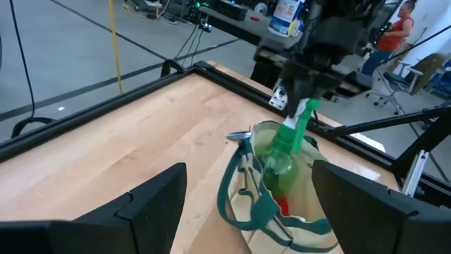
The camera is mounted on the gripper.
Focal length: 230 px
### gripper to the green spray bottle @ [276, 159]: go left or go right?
Pretty sure it's right.

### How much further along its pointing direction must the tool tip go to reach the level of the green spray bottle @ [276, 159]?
Approximately 22.9 cm.

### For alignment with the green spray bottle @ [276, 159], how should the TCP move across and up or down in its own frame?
The gripper should go 6.7 cm to the right and 11.3 cm down.

